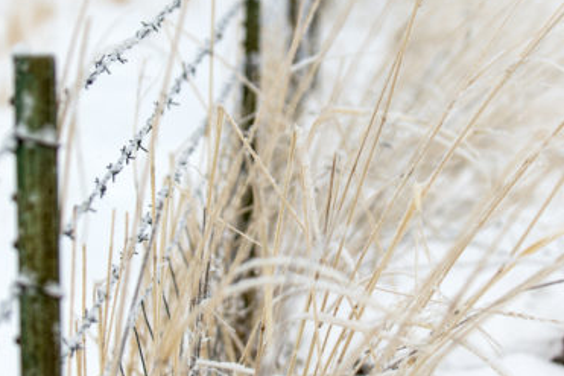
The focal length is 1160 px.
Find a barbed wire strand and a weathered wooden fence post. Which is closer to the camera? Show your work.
Barbed wire strand: pixel (149, 124), depth ≈ 229.0 cm
Weathered wooden fence post: pixel (250, 99), depth ≈ 323.8 cm
Comparison: 229.0 < 323.8
Closer: barbed wire strand
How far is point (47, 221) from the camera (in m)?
1.851
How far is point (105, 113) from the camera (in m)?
2.431
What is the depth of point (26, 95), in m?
1.790
